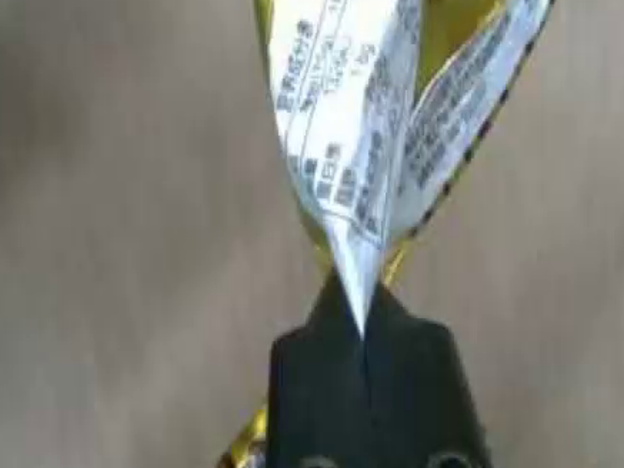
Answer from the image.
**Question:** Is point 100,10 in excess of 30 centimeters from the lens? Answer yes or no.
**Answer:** yes

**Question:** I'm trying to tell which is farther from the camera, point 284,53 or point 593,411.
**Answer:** point 593,411

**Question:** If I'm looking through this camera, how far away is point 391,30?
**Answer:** ~11.8 centimeters

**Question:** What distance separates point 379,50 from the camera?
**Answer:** ~11.7 centimeters

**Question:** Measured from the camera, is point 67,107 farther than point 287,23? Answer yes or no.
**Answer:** yes

